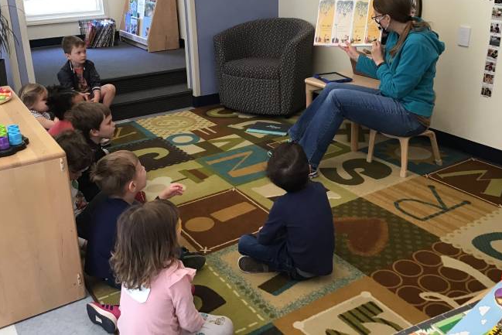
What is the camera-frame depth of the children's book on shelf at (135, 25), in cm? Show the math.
Opposite edges: (134, 17), (134, 34)
True size across the line of sight ≈ 21.4 cm
Size in the image = 34 − 17 = 17 px
Focal length ≈ 500 px
Distance from the camera = focal length × true size ÷ size in the image = 500 × 21.4 ÷ 17 = 629.4 cm
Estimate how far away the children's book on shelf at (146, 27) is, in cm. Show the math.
Opposite edges: (148, 16), (143, 37)
True size across the line of sight ≈ 26.0 cm
Size in the image = √((148 − 143)² + (37 − 16)²) = 22 px
Distance from the camera = focal length × true size ÷ size in the image = 500 × 26.0 ÷ 22 = 590.9 cm
